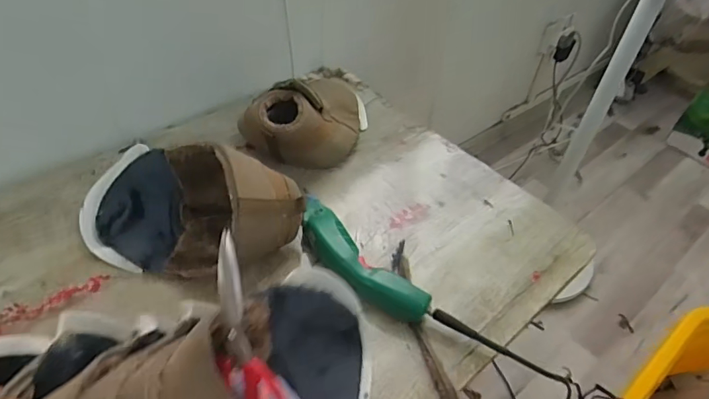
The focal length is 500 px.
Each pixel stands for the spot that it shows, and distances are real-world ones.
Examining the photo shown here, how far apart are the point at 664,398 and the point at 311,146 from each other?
669mm

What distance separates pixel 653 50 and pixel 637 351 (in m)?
1.458

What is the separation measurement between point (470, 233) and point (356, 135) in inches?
10.43

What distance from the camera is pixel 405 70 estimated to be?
56.22 inches

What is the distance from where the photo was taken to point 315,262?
2.151ft

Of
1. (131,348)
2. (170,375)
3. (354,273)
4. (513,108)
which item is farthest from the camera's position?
(513,108)

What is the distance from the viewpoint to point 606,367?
1163 mm

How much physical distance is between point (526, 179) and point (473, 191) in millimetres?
1008

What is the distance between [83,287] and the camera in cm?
59.2

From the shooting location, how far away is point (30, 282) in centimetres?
59.0

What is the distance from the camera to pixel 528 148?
5.667ft

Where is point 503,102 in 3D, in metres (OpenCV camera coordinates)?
(0.558, -0.365, 1.855)

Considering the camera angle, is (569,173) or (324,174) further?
(569,173)

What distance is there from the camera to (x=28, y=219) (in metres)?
0.660

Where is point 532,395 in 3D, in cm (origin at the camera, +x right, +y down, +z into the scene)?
(39.0, 43.0, 108.9)

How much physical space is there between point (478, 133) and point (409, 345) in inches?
57.65

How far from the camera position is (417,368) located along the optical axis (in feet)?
1.796

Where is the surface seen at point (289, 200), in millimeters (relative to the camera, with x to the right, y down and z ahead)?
(-81, 1, 619)

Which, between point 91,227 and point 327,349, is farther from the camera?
point 91,227

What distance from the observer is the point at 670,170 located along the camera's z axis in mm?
1761

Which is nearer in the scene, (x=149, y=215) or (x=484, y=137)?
(x=149, y=215)

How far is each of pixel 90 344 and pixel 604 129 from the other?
1.898 metres

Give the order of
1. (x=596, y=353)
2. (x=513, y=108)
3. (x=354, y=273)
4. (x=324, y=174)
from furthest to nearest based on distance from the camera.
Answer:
(x=513, y=108) → (x=596, y=353) → (x=324, y=174) → (x=354, y=273)
